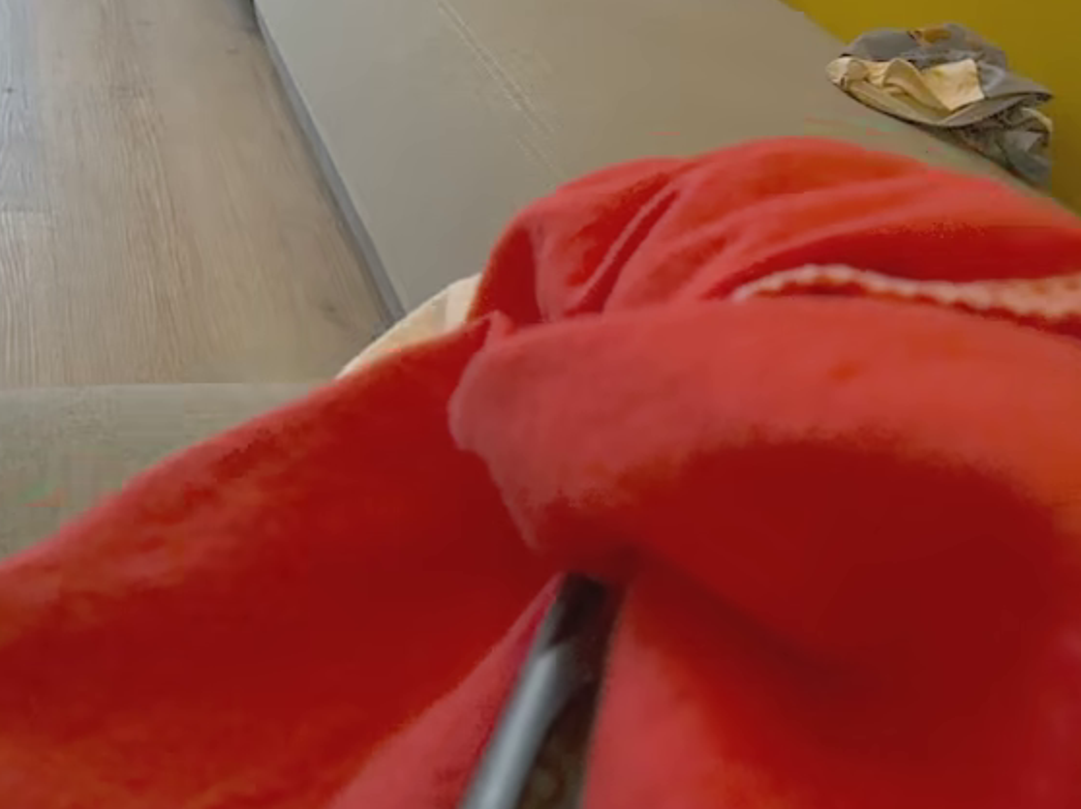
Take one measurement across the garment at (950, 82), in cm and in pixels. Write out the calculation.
Physical size ≈ 17.8 cm
Endpoints: (858, 39), (1050, 130)
Size in pixels = √((1050 - 858)² + (130 - 39)²) = 212 px
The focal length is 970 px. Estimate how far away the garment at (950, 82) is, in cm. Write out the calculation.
Distance = focal length × physical size / size in pixels = 970 × 17.8 / 212 = 81.4 cm
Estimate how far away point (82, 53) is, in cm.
122.9
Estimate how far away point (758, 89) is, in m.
0.767
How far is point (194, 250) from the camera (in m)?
0.974
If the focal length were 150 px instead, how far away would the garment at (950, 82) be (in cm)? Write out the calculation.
Distance = focal length × physical size / size in pixels = 150 × 17.8 / 212 = 12.6 cm
